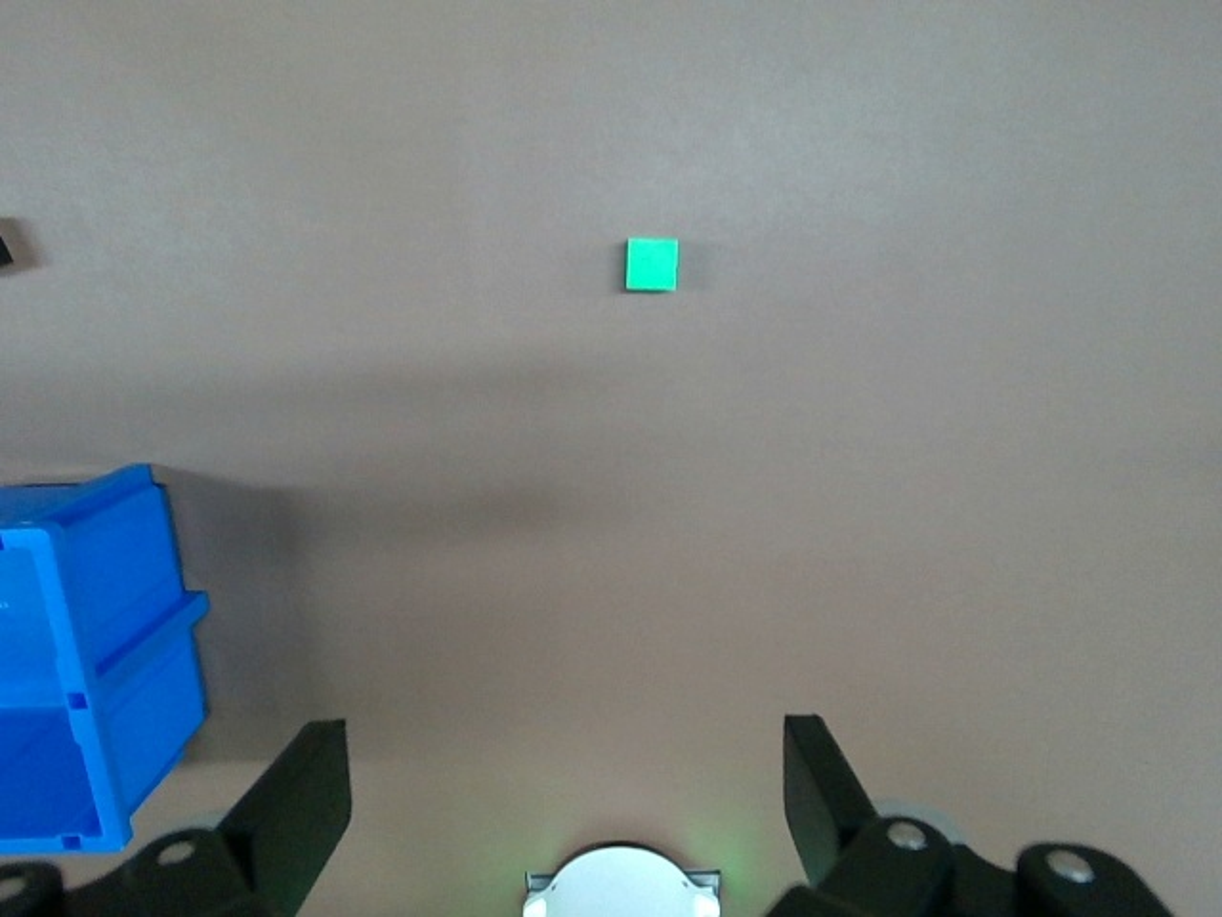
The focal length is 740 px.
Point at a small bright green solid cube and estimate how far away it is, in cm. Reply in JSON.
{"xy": [652, 258], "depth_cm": 52.9}
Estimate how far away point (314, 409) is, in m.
0.591
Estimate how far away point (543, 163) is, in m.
0.535
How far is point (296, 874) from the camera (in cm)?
12.6
